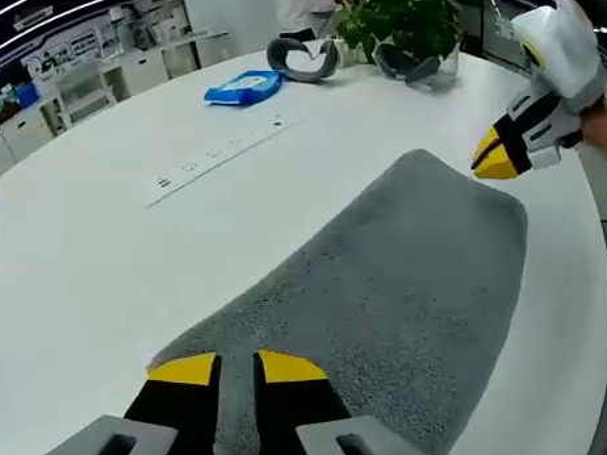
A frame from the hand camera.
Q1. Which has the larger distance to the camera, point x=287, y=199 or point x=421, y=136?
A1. Point x=421, y=136.

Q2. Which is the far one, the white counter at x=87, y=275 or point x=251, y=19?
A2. Point x=251, y=19.

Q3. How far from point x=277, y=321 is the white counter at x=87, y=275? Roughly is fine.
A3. 0.20 m.

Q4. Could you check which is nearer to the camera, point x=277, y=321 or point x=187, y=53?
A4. Point x=277, y=321.

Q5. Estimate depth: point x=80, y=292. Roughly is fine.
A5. 0.20 m.

